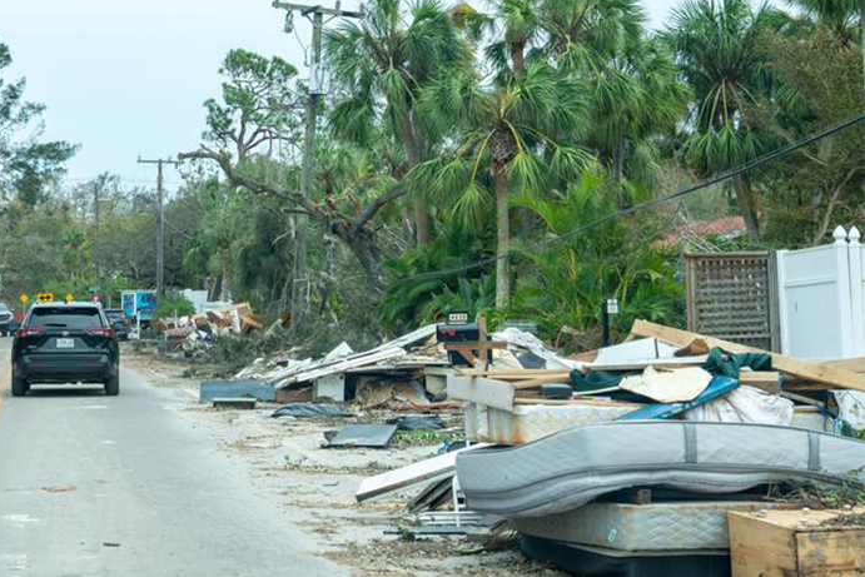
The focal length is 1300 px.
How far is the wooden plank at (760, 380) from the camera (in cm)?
850.8
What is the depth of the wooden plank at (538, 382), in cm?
893.8
